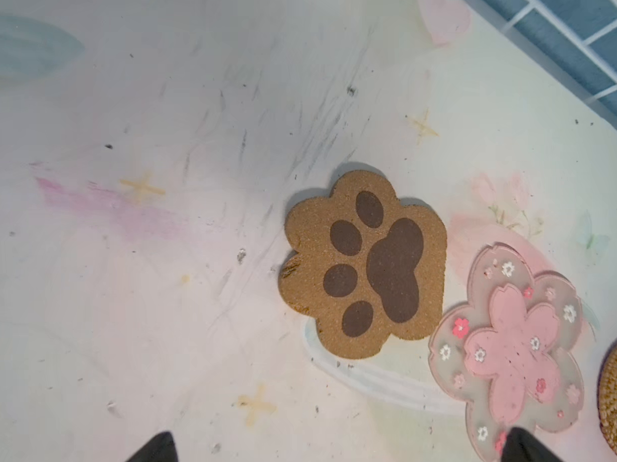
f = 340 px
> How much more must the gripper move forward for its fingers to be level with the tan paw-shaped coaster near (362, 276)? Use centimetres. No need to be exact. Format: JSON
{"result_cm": 13}
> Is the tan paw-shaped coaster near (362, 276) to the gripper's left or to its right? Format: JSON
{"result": "right"}
